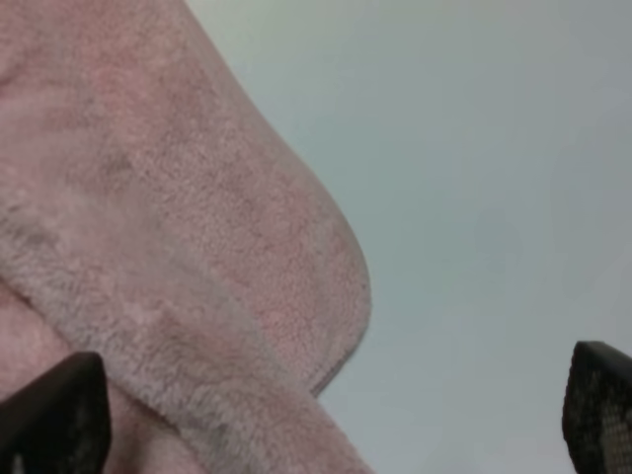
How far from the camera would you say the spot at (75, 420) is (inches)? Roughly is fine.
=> 4
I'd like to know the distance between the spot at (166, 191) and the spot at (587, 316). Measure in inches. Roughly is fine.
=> 8
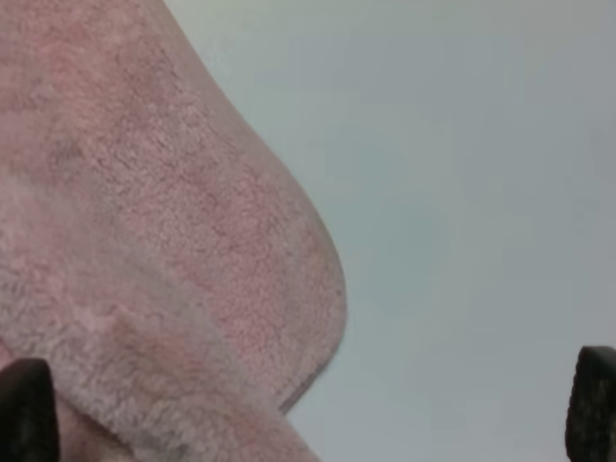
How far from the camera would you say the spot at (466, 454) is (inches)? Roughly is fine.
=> 10
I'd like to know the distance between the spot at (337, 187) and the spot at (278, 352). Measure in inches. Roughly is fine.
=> 3
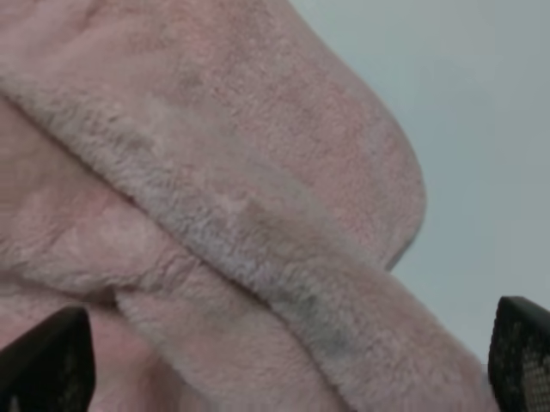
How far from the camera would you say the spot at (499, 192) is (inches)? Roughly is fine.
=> 9
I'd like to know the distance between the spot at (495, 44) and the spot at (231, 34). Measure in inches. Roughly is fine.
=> 5
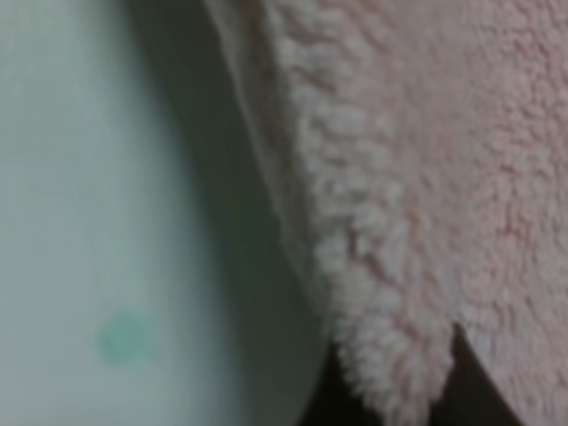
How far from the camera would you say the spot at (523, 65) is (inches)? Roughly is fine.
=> 6
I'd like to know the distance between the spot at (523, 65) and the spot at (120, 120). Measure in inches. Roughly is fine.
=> 3
